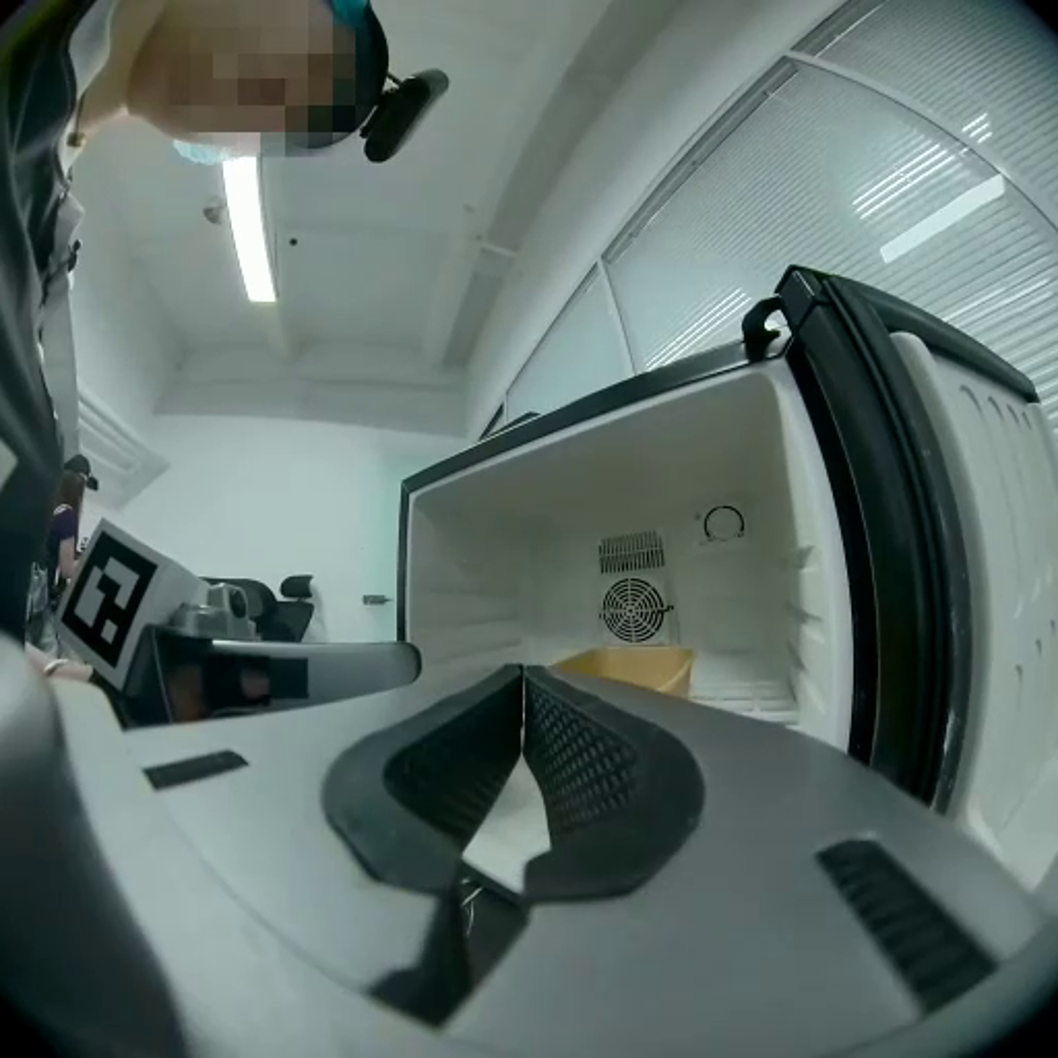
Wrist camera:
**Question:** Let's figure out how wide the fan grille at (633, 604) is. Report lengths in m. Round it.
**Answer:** 0.08 meters

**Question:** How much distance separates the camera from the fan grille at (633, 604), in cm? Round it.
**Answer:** 38 centimeters

